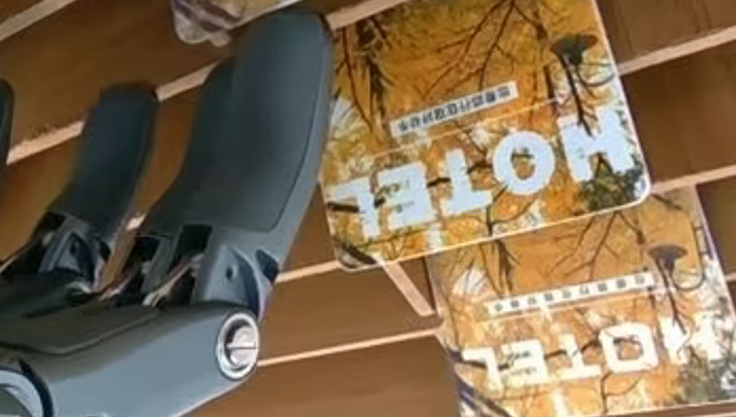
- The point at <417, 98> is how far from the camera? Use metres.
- ~0.189 metres
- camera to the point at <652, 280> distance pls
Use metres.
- ~0.214 metres
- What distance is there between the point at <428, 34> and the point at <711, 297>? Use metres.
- ~0.080 metres
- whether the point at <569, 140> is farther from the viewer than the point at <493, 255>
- No
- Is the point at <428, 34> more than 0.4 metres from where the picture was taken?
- No
